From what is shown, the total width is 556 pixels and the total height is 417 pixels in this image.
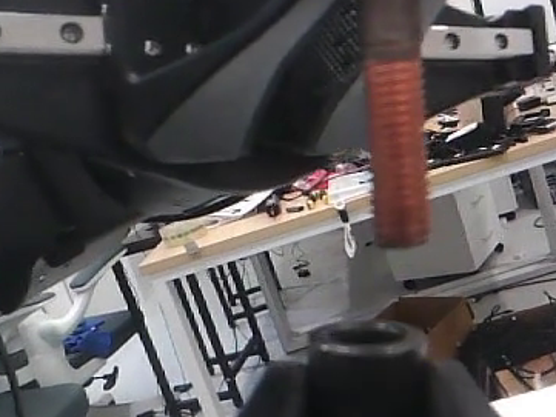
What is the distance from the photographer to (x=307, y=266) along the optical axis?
3.704m

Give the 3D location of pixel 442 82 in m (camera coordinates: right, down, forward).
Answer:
(0.046, -0.036, 0.208)

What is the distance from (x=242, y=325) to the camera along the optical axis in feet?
10.635

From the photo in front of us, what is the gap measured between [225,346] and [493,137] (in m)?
1.665

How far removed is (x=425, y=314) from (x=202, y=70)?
7.153ft

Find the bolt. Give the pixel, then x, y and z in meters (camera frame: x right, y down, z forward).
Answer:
(396, 139), at (0.020, -0.012, 0.124)

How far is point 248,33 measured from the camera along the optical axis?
136 millimetres

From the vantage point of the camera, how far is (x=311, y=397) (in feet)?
0.352

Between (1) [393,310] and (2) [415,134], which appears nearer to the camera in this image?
(2) [415,134]

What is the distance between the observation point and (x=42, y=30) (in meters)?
0.170

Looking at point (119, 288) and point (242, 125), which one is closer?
point (242, 125)

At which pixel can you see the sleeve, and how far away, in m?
[365,402], 0.103 m

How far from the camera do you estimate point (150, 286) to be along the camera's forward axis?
1870 mm

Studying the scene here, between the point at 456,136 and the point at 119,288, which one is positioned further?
the point at 119,288

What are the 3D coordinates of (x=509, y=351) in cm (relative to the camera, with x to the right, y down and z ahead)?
(61.2, 38.1, 195.1)

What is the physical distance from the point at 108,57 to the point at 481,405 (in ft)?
0.379

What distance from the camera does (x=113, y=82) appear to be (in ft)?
0.577

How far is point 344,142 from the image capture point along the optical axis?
17.7 cm

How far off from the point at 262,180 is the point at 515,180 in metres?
3.399
